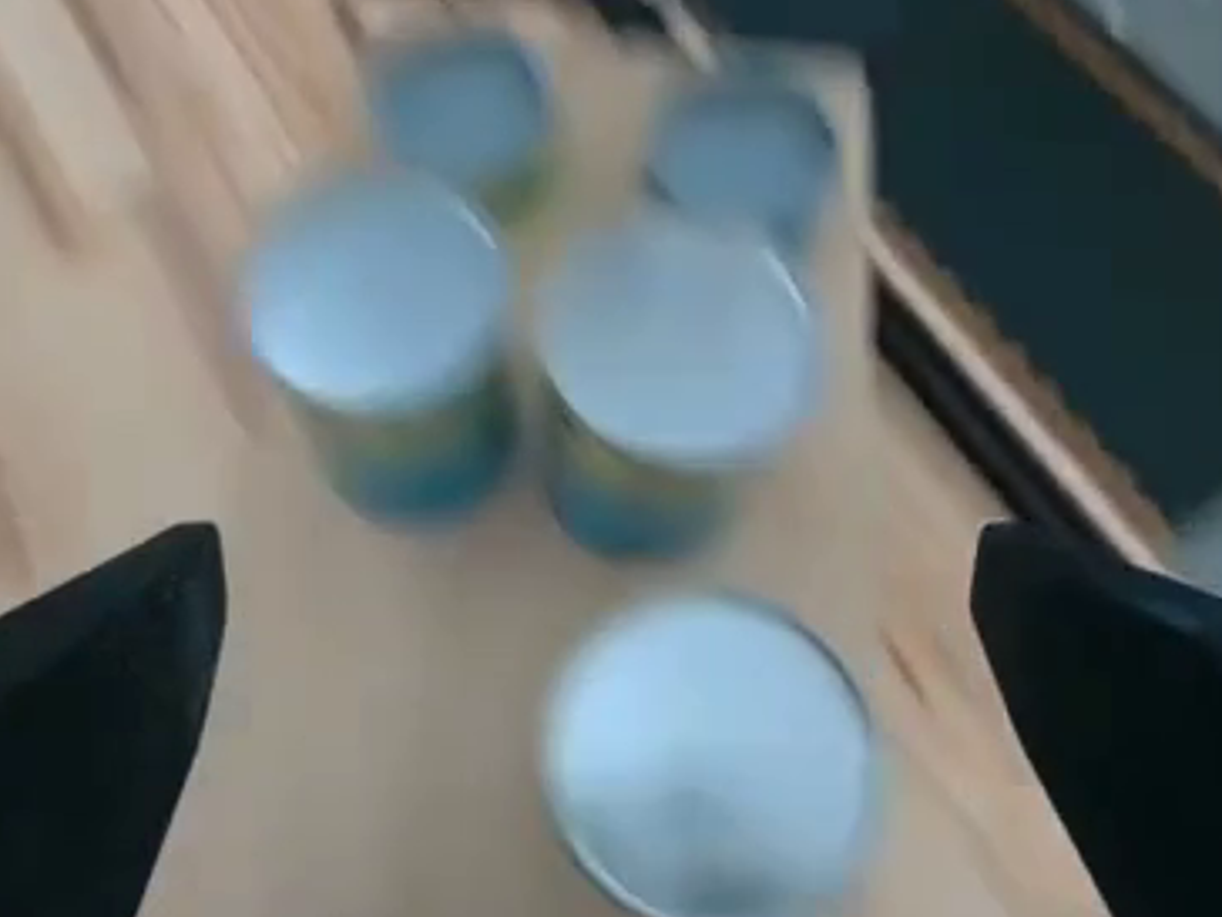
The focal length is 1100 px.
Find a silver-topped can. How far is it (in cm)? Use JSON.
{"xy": [710, 740], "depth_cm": 22.6}
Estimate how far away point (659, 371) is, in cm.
25.5
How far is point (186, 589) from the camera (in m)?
0.096
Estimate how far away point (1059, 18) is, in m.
1.604
